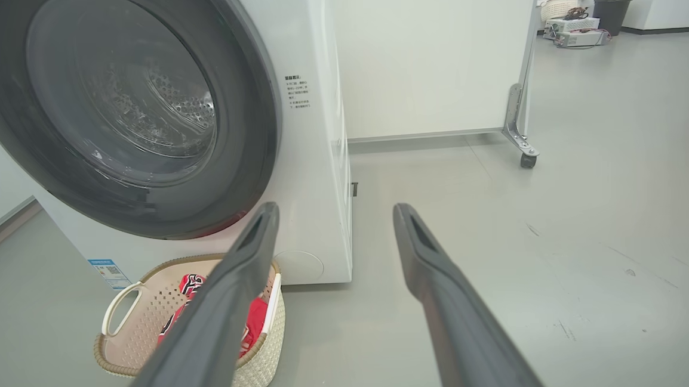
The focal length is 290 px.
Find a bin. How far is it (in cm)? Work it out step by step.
Position in the image: (611, 6)
Edges: (594, 5), (624, 17)
Size in the image = sqrt((624 - 594)^2 + (17 - 5)^2) = 32 px
Actual size: about 21.8 cm
Depth = focal length * actual size / size in the image = 290 * 21.8 / 32 = 197.6 cm
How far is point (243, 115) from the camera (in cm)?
37.7
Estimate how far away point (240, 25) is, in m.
0.325
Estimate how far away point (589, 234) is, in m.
0.636
